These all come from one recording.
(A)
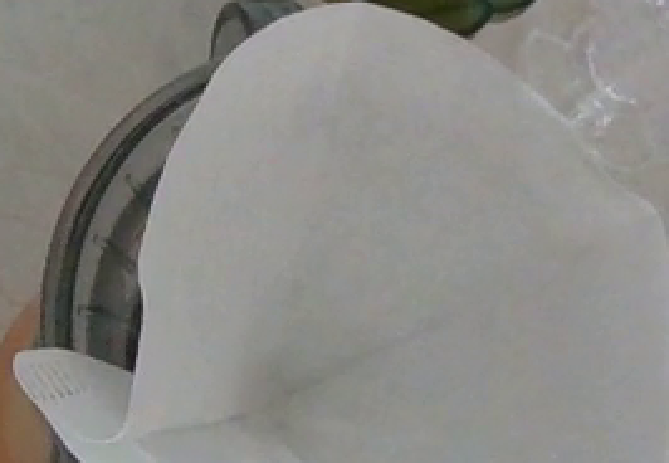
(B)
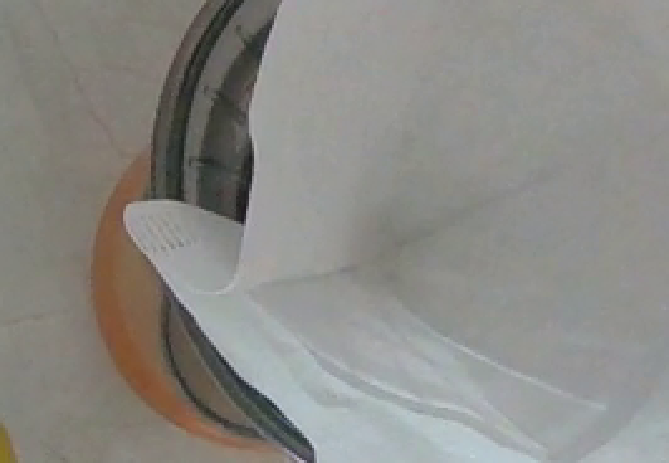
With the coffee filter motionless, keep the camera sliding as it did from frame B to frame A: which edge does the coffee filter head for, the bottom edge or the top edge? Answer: the bottom edge
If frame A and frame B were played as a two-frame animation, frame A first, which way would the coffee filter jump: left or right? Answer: right
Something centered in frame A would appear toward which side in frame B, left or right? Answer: right
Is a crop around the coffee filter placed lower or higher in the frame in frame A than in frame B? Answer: lower
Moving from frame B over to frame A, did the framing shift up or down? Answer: up
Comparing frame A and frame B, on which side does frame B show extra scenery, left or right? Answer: left
